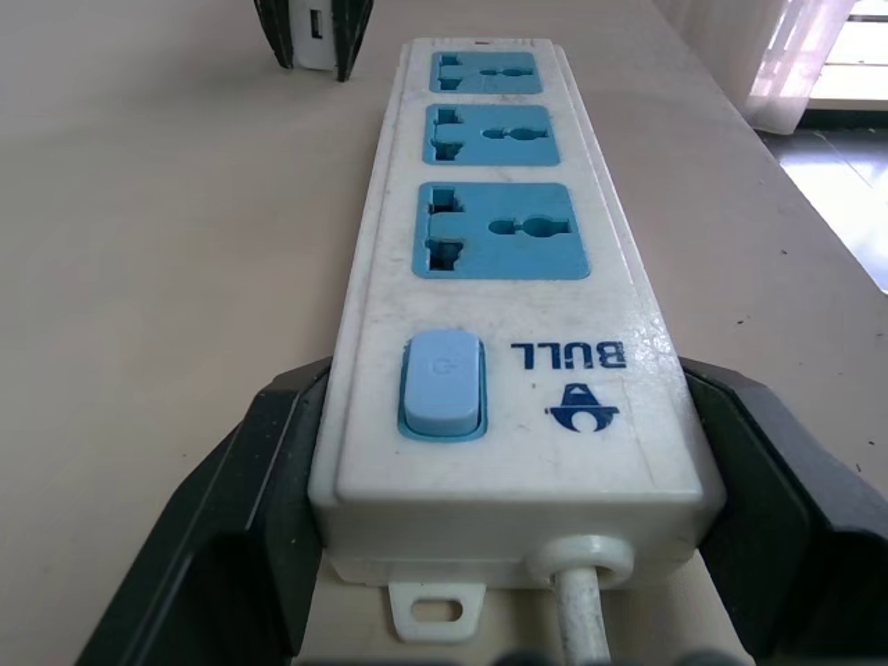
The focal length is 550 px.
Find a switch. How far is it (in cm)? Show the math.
Location: (444, 385)
Endpoints: (405, 382), (479, 382)
Size in pixels = 479 - 405 = 74 px
True size: about 1.1 cm
Distance = focal length * true size / size in pixels = 550 * 1.1 / 74 = 8.2 cm
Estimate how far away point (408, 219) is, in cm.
11.4
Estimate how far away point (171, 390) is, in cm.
11.7
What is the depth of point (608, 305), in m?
0.095
